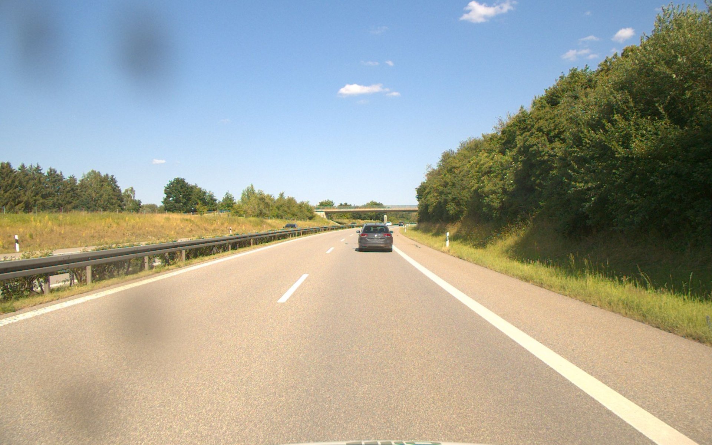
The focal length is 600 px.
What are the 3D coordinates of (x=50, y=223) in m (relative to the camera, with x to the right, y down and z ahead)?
(-25.46, 0.35, 49.05)

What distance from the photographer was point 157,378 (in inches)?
227

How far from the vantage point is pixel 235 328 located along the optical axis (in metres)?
8.51

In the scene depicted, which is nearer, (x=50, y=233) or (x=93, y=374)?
(x=93, y=374)

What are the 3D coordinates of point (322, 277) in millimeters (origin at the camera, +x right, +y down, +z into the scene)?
(-1064, 1516, 16360)

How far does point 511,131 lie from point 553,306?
3479 cm

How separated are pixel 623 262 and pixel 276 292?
12270 mm

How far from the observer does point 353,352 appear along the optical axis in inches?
279

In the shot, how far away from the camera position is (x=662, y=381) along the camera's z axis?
5958mm

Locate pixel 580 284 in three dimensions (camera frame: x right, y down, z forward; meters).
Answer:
(5.05, 1.46, 13.85)

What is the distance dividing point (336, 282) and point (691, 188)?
33.1 feet

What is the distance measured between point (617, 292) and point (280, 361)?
28.2 feet

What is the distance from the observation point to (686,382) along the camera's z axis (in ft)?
19.4

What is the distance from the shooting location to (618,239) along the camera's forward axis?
21743 mm

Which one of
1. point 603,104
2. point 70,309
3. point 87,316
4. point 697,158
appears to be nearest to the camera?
point 87,316

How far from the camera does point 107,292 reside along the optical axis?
39.9ft

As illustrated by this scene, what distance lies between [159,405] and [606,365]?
4.63 metres

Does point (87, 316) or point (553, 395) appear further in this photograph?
point (87, 316)

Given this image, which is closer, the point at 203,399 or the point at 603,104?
the point at 203,399

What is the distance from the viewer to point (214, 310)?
10.1 metres

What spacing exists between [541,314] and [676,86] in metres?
11.2

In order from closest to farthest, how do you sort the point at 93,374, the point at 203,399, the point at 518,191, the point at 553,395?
the point at 203,399
the point at 553,395
the point at 93,374
the point at 518,191

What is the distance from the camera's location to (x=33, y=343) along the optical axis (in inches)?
279
